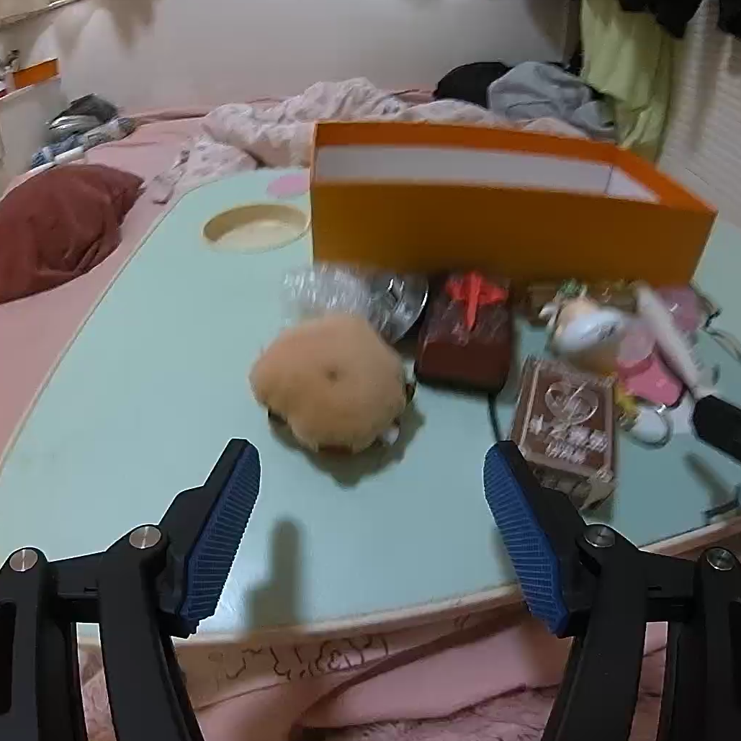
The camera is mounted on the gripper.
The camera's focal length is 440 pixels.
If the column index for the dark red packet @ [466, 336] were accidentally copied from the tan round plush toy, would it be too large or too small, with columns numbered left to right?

too small

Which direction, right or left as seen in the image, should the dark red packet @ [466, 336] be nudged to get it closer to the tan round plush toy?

left

